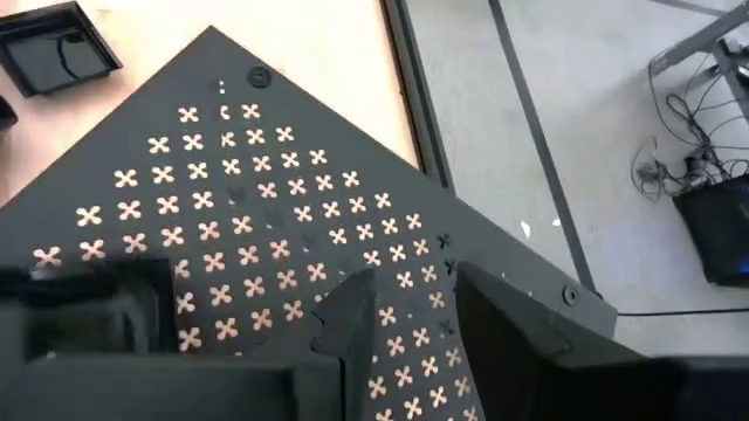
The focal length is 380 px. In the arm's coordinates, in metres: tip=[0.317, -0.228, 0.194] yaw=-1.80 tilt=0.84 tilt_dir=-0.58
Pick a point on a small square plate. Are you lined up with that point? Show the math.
Small square plate: pixel (81, 297)
Spot straight below the gripper: (368, 302)
Error right in the picture ≈ -0.089 m
Error up in the picture ≈ -0.006 m
Picture right, in the arm's axes = (cos(yaw), sin(yaw)) = (cos(-1.80), sin(-1.80)) = (-0.227, -0.974)
Picture up, in the arm's axes = (-sin(yaw), cos(yaw)) = (0.974, -0.227)
Move = error right · picture right + error up · picture up = -0.089 · (-0.227, -0.974) + (-0.006) · (0.974, -0.227) = (0.014, 0.088) m
Target = tip + move = (0.317, -0.228) + (0.014, 0.088) = (0.331, -0.140) m
Distance to move = √(0.014² + 0.088²) = 0.089 m
Lined up (within 0.02 m)? 0.089 ≥ 0.02, so no
